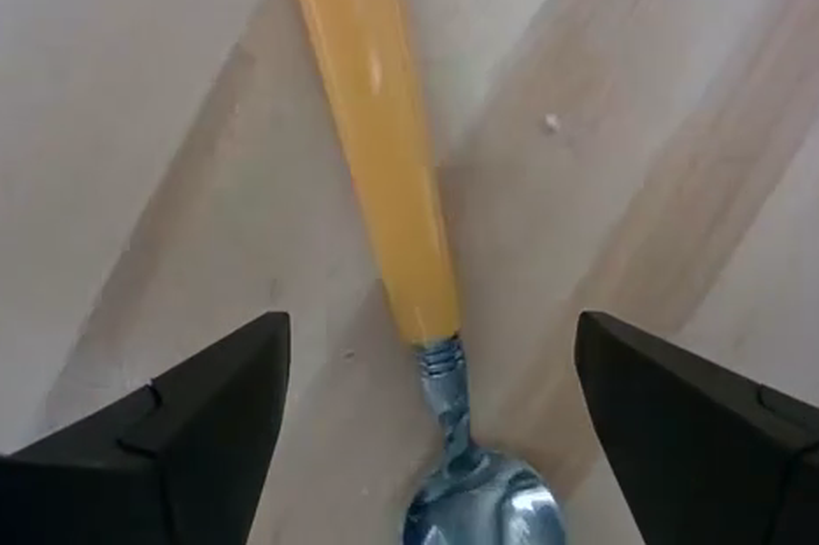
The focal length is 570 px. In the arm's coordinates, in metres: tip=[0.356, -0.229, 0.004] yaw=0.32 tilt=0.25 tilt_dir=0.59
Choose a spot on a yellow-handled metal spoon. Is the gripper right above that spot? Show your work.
Yellow-handled metal spoon: at (379, 197)
Going straight down, the gripper lands at: (429, 320)
Offset right in the image ~ -0.010 m
Offset up in the image ~ 0.025 m
Image right, in the arm's axes = (cos(yaw), sin(yaw)) = (cos(0.32), sin(0.32)) = (0.949, 0.315)
Image up, in the arm's axes = (-sin(yaw), cos(yaw)) = (-0.315, 0.949)
Move = offset right * image right + offset up * image up = -0.010 * (0.949, 0.315) + 0.025 * (-0.315, 0.949) = (-0.017, 0.021) m
Goal = tip + move = (0.356, -0.229) + (-0.017, 0.021) = (0.339, -0.208) m
Distance to move = sqrt((-0.017)**2 + 0.021**2) = 0.027 m
Lined up (within 0.02 m)? 0.027 >= 0.02, so no
